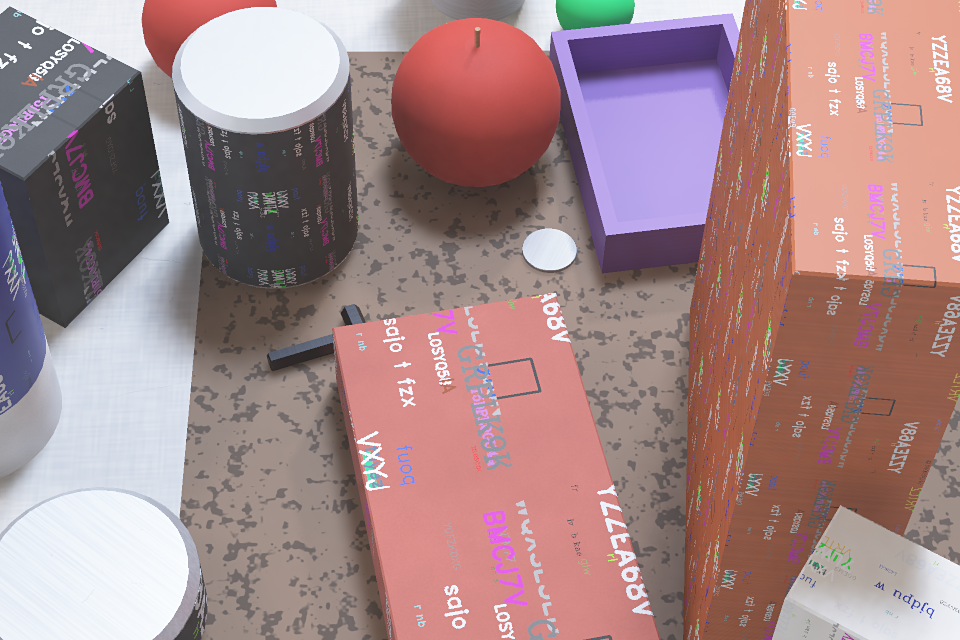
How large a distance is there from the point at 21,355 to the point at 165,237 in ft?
0.442

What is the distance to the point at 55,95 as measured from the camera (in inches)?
29.32

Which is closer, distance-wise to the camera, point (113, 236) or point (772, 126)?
point (772, 126)

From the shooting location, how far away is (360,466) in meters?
0.708

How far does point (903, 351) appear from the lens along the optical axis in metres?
0.490

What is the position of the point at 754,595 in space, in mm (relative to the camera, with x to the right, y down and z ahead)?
(93, 93, 603)

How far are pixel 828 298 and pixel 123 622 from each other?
321 millimetres

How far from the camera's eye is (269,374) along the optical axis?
0.781 m

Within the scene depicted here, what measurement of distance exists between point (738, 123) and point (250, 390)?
0.833ft

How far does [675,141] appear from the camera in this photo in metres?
0.866

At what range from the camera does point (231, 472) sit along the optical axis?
0.750 metres

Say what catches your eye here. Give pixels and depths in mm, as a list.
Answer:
- box (74, 163): 742 mm
- can (269, 145): 731 mm

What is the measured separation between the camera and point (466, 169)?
81.2cm

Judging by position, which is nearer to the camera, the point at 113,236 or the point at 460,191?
the point at 113,236

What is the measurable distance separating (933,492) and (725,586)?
186mm

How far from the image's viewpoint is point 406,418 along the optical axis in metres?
0.722

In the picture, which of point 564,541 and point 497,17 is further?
point 497,17

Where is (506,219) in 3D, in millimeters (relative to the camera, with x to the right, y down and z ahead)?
(12, -47, 838)
